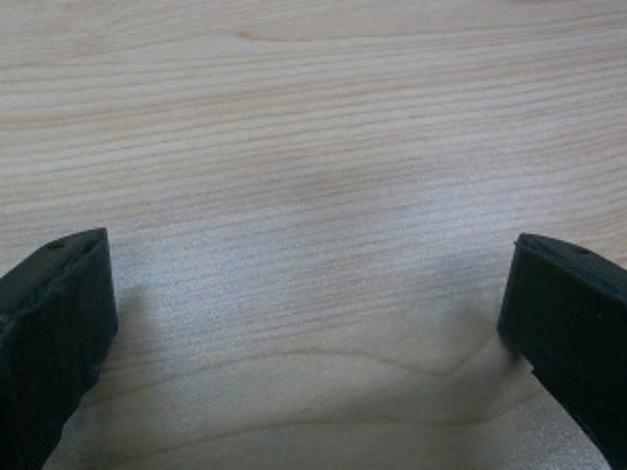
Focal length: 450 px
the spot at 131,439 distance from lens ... 9 centimeters.
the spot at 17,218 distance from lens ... 11 centimeters.
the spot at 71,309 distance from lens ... 7 centimeters.
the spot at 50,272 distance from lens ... 6 centimeters.
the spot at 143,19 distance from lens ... 14 centimeters.
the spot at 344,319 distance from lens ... 11 centimeters.
